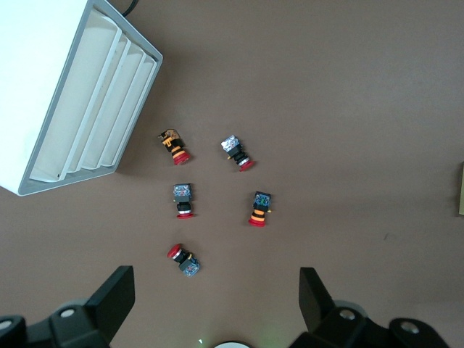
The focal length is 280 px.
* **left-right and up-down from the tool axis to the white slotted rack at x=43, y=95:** 233 mm left, 149 mm up
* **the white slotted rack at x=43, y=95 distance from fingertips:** 343 mm
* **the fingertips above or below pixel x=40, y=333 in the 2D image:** above
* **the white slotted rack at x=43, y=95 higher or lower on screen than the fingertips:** higher
